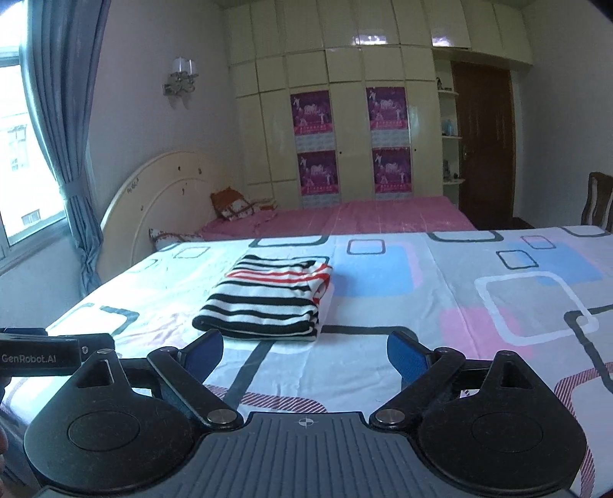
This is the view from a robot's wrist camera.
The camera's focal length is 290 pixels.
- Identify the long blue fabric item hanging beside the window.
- It is a curtain.
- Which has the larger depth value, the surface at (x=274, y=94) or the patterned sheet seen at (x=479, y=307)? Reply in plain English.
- Between the surface at (x=274, y=94) and the patterned sheet seen at (x=479, y=307), the one lying at greater depth is the surface at (x=274, y=94).
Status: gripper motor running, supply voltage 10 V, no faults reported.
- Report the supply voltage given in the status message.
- 10 V
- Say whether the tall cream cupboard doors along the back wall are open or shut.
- The tall cream cupboard doors are shut.
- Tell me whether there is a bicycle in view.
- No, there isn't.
